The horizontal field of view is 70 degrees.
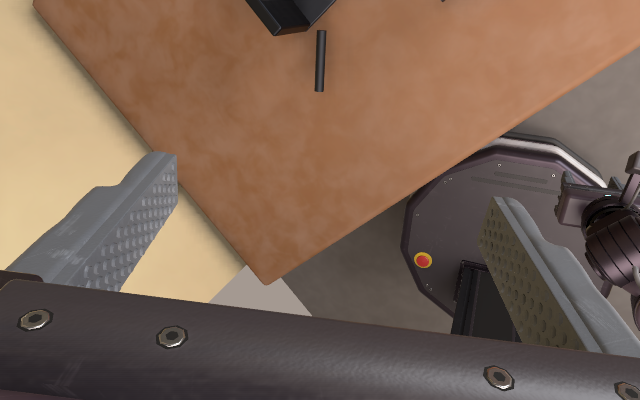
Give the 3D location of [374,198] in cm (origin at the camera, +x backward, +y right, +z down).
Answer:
(-63.1, 7.6, -0.2)

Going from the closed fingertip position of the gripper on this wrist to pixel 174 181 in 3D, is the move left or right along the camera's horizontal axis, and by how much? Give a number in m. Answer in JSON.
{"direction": "left", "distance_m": 0.055}

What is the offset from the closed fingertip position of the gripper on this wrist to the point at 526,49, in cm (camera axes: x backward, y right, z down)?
(-33.0, 22.0, -16.3)

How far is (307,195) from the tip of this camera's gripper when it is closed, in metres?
0.507

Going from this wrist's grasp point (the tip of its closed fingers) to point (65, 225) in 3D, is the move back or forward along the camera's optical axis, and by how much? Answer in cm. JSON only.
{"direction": "back", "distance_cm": 5.1}

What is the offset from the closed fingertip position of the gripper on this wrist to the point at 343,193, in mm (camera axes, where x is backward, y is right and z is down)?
(-483, 29, -9)

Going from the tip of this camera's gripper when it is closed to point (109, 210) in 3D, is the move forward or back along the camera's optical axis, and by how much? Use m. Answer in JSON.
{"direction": "back", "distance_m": 0.044}

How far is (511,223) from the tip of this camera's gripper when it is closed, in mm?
60

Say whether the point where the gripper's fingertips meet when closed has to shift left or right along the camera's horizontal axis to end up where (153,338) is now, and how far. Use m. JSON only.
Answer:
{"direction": "left", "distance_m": 0.029}

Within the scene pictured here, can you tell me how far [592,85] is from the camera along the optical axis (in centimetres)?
115.3

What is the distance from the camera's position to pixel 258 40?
60.7 cm

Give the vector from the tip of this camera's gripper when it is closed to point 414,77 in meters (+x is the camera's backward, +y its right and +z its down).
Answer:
(-0.385, 0.110, -0.147)

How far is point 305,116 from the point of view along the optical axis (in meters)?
0.623

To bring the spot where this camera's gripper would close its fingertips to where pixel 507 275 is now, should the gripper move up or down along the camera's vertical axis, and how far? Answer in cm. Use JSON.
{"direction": "down", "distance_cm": 2.3}

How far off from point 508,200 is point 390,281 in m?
1.488

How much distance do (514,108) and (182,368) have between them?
1.746 feet

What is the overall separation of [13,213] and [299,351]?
614mm

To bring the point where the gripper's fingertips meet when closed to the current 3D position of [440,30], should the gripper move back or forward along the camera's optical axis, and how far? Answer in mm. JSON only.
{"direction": "forward", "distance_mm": 355}

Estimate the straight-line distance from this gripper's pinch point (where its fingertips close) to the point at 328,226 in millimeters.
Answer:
515

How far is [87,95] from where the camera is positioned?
0.735m
